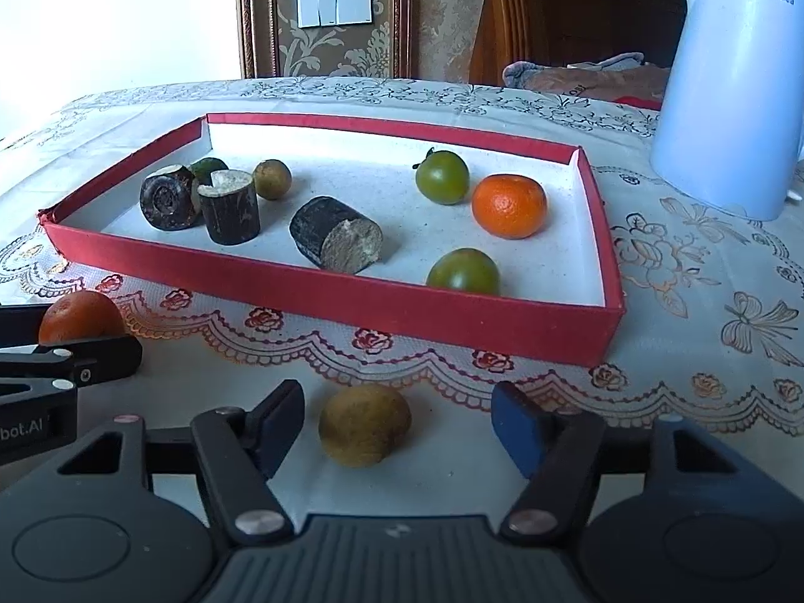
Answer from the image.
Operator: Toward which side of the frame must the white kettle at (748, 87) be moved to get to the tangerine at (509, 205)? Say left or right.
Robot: Left.
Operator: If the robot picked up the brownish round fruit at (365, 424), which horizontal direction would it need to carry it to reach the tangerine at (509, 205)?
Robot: Right.
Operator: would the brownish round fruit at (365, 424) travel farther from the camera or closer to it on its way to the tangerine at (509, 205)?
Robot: Farther.
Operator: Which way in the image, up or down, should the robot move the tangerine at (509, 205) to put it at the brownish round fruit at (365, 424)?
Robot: Down.
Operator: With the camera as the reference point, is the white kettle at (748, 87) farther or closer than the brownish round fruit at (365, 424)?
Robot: Farther.
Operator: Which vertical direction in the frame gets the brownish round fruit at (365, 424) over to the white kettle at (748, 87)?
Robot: Up.
